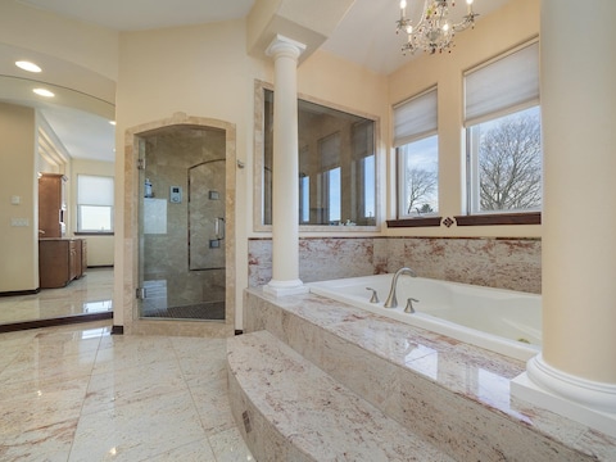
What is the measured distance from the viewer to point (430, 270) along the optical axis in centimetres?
270

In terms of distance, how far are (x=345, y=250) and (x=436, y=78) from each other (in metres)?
1.90

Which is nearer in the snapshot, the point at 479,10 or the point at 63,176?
the point at 479,10

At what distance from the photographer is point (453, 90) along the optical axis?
101 inches

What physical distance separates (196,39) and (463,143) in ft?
8.46

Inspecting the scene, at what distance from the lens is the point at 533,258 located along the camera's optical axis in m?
2.00

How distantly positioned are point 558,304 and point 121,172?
125 inches

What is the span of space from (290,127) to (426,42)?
44.9 inches

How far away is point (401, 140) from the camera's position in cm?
315

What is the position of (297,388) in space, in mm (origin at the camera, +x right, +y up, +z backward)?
(-42, -694, -1279)

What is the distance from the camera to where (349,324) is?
4.84ft

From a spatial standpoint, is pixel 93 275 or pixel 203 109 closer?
pixel 203 109

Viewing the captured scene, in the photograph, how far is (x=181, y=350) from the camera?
2.32 metres

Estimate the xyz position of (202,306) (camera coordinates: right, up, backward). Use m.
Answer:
(-1.08, -0.78, -3.06)

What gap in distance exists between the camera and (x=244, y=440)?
1.33 m

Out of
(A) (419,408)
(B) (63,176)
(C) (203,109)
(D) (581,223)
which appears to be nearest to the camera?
(D) (581,223)

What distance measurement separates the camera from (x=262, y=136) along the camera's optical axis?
2.61 meters

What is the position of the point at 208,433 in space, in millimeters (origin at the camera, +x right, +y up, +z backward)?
(-462, -954, -1390)

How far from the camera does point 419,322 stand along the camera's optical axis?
1.38 metres

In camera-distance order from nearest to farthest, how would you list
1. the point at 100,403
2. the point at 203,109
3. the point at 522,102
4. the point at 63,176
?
1. the point at 100,403
2. the point at 522,102
3. the point at 203,109
4. the point at 63,176

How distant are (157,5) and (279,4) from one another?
1.10 meters

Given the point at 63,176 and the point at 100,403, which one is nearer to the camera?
the point at 100,403

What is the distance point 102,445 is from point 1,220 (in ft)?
14.4
